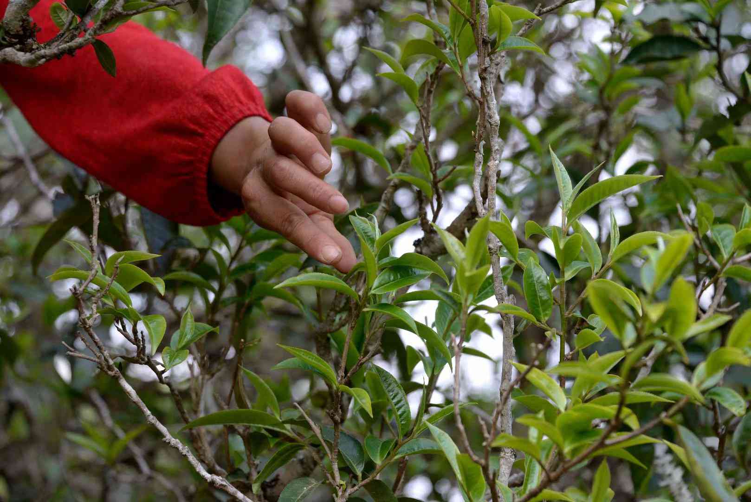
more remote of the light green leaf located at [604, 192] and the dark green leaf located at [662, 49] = dark green leaf
